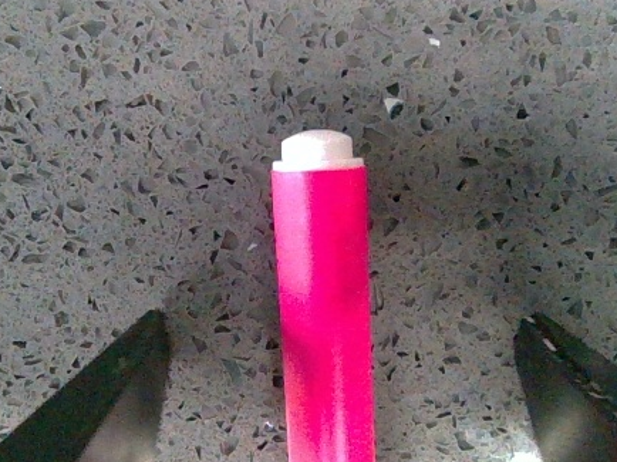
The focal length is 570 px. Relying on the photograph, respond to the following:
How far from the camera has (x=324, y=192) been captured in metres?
0.087

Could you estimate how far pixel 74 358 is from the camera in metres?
0.104

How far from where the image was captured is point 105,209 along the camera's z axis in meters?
0.100

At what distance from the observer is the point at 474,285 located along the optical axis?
4.02 inches

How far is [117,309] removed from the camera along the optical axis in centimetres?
10.2

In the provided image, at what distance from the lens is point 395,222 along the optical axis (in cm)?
10.0

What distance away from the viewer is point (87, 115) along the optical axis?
9.8 cm

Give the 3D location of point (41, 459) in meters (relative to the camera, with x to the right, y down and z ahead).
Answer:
(-0.031, 0.026, 0.065)

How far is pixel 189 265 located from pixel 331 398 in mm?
34

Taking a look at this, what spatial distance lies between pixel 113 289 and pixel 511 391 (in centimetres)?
7.4

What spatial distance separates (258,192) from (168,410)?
44 millimetres

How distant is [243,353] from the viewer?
4.08 inches

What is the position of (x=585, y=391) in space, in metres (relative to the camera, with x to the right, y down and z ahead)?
(0.038, 0.022, 0.080)

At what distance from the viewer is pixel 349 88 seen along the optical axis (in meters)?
0.097

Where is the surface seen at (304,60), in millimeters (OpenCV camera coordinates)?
(-1, -29, 96)

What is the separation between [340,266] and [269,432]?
37 mm

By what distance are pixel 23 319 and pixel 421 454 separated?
3.04 inches

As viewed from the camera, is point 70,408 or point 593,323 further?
point 593,323

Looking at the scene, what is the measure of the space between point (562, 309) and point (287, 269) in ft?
0.165

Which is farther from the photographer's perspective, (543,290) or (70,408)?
(543,290)

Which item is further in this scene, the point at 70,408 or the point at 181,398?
the point at 181,398
